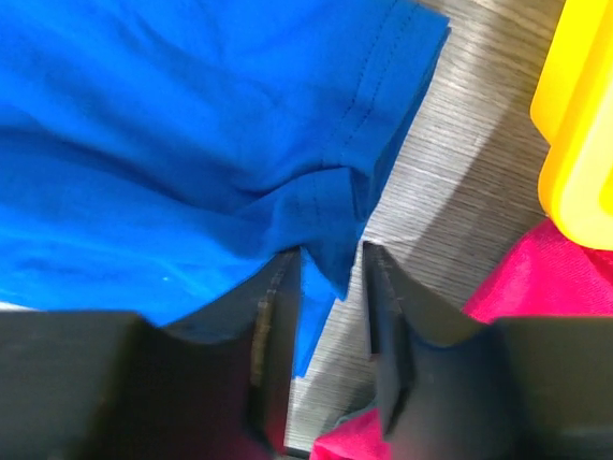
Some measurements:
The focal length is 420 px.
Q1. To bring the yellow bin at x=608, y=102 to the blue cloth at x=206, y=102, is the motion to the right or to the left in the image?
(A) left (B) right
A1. (A)

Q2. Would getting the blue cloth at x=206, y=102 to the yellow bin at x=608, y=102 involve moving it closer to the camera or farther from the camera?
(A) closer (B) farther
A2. (A)

